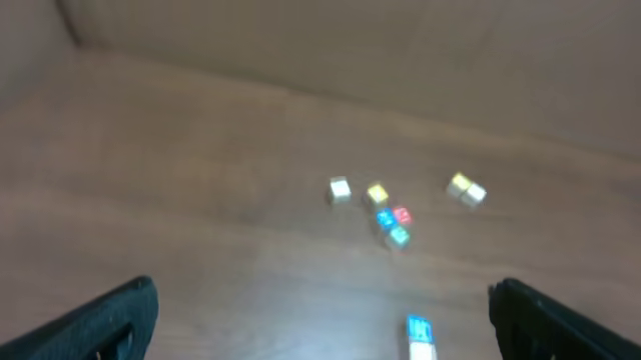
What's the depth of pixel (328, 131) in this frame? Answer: Approximately 70.2 cm.
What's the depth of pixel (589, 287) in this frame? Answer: Approximately 58.1 cm.
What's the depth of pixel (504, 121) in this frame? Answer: Approximately 79.2 cm.
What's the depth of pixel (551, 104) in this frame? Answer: Approximately 74.3 cm.
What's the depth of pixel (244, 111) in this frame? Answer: Approximately 69.4 cm.
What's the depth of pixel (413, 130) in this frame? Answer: Approximately 75.3 cm.
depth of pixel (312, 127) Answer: The camera is 70.1 cm from pixel (312, 127).
